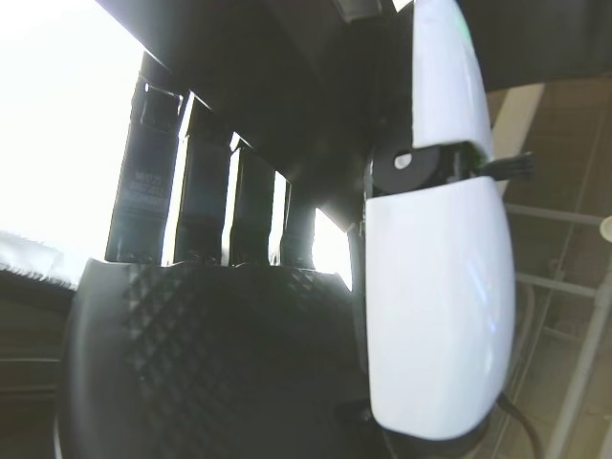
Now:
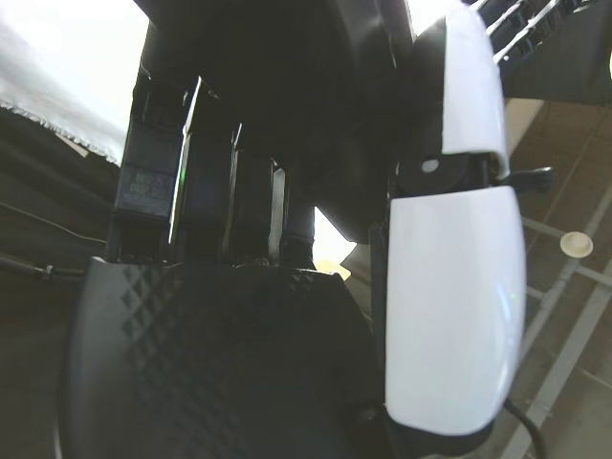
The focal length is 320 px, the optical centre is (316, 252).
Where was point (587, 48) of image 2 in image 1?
[574, 17]
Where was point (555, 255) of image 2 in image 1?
[599, 245]
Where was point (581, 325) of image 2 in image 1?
out of view
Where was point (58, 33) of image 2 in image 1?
out of view
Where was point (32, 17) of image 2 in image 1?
out of view
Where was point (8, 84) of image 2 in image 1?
out of view
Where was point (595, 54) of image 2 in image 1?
[585, 22]
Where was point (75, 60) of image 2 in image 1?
out of view
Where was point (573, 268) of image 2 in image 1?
out of view
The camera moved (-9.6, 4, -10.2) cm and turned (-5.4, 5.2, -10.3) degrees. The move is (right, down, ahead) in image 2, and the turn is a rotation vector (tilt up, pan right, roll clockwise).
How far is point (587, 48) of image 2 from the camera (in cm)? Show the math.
In image 1: (574, 17)
Lens distortion: too large to triangulate
Estimated depth ≈ 87.5 cm
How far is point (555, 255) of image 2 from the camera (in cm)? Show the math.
In image 1: (599, 245)
Lens distortion: too large to triangulate
Estimated depth ≈ 211.4 cm
